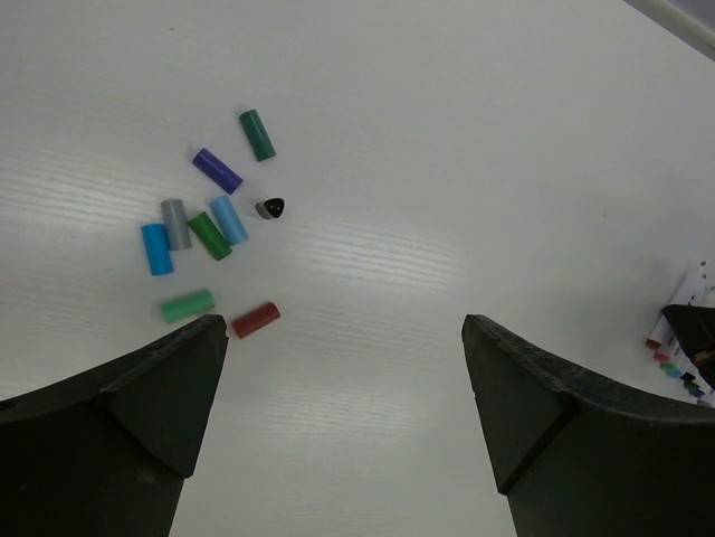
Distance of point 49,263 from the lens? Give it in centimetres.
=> It's 24.2 cm away.
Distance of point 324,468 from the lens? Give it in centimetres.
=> It's 31.8 cm away.
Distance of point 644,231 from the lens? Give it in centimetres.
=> It's 43.2 cm away.
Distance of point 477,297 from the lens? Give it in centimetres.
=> It's 35.9 cm away.
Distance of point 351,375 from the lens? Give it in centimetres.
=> It's 32.0 cm away.
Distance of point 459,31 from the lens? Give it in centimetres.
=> It's 33.1 cm away.
